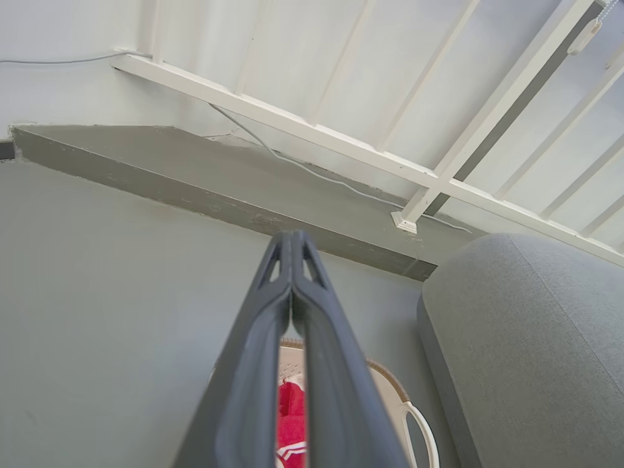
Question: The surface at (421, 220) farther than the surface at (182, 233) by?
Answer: 41.6 cm.

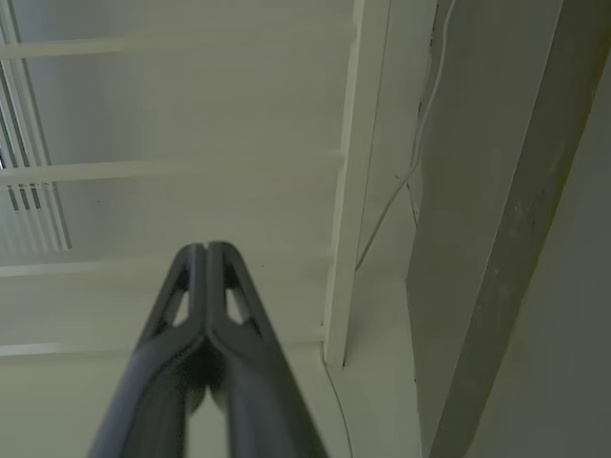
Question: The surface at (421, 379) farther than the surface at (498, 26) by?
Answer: 34.4 cm.

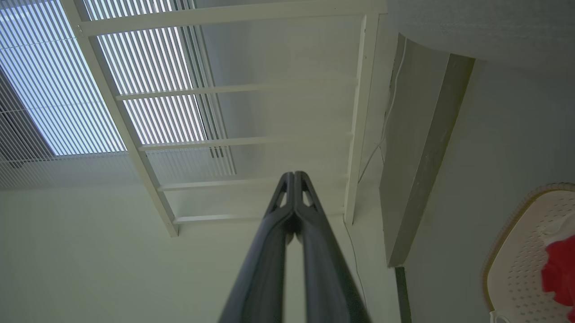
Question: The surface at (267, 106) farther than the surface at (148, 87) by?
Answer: 20.5 cm.

